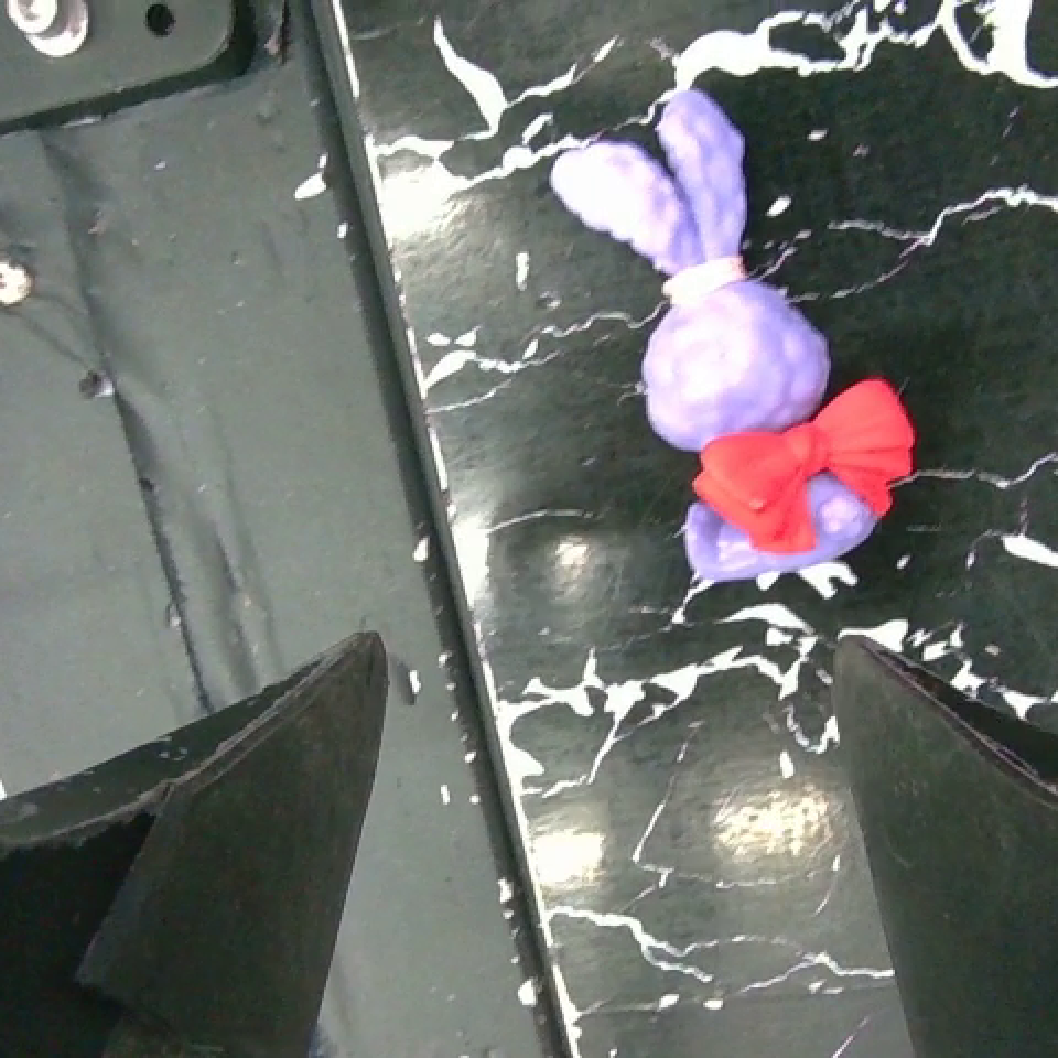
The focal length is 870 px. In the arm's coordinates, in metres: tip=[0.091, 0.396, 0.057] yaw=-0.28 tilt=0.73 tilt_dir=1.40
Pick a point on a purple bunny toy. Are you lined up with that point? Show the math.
Purple bunny toy: pixel (732, 364)
Where the gripper would land, going straight down: (627, 598)
Gap right in the image: about 0.021 m
Gap up in the image: about 0.049 m
Image right, in the arm's axes = (cos(yaw), sin(yaw)) = (cos(-0.28), sin(-0.28)) = (0.961, -0.276)
Image up, in the arm's axes = (-sin(yaw), cos(yaw)) = (0.276, 0.961)
Move = gap right * image right + gap up * image up = 0.021 * (0.961, -0.276) + 0.049 * (0.276, 0.961) = (0.034, 0.041) m
Target = tip + move = (0.091, 0.396) + (0.034, 0.041) = (0.125, 0.437) m
Length of the move = sqrt(0.034^2 + 0.041^2) = 0.053 m
Lined up (within 0.02 m)? 0.053 >= 0.02, so no
